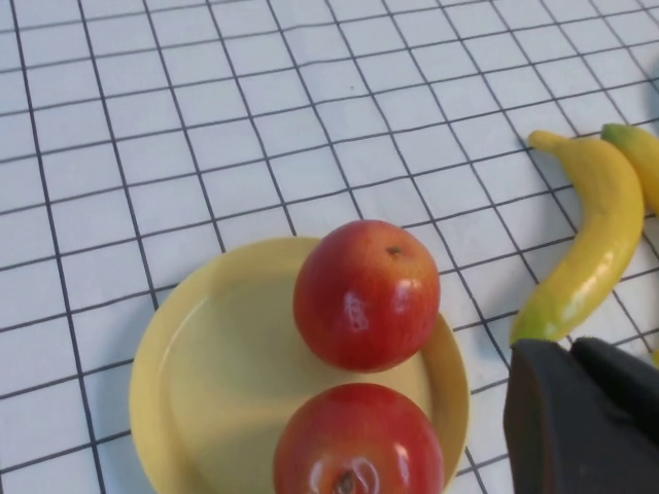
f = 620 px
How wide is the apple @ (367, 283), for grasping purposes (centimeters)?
7.3 centimeters.
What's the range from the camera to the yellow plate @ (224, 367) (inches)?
14.1 inches.
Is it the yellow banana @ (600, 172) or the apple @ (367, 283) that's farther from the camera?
The yellow banana.
